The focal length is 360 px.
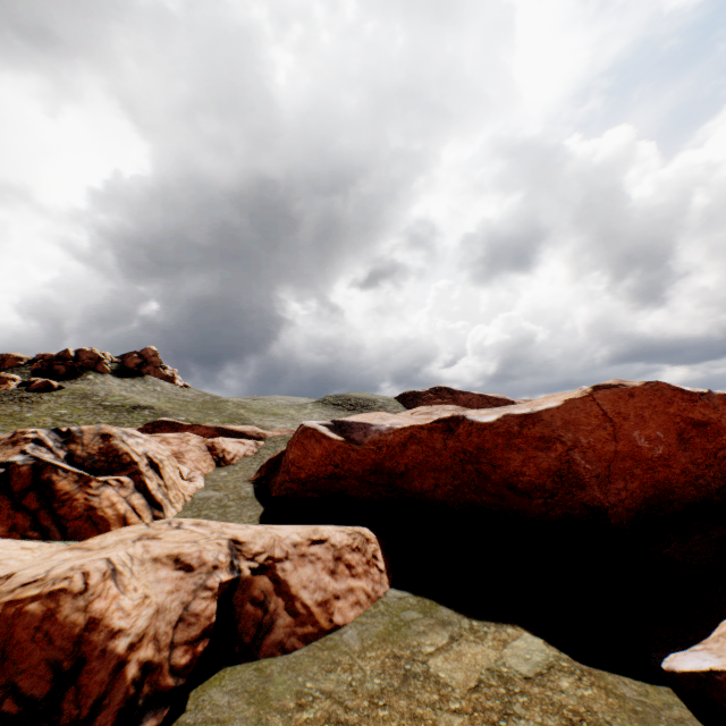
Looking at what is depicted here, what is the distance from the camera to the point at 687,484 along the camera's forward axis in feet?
72.8

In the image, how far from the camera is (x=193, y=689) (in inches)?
419

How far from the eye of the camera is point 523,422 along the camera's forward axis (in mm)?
21438

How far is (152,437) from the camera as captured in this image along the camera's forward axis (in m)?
33.3

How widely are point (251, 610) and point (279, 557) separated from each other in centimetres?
216

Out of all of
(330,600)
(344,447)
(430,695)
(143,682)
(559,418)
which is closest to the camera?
(143,682)

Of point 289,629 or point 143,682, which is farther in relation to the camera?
point 289,629

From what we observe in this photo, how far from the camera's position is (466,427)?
22984 millimetres

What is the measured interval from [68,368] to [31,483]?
56502 millimetres

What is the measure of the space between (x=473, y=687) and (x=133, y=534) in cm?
1351

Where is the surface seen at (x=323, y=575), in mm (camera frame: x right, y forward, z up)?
(-1636, 15172, -8890)

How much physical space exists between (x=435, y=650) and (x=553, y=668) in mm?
3864

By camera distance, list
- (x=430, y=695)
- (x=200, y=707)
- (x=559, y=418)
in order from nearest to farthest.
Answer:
1. (x=200, y=707)
2. (x=430, y=695)
3. (x=559, y=418)

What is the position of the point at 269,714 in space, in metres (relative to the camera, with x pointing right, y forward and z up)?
(-2.62, 10.15, -9.82)

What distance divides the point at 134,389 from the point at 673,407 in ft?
242

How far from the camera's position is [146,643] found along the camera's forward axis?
997 cm

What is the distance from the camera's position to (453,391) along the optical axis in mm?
70562

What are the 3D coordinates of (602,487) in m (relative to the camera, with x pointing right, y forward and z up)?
(14.18, 21.45, -7.34)

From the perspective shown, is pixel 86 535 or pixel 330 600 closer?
pixel 330 600

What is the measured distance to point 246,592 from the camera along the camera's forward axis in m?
13.3

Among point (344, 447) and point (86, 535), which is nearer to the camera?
point (86, 535)

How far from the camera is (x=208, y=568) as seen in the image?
12.6 m

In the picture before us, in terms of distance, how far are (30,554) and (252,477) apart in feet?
55.3
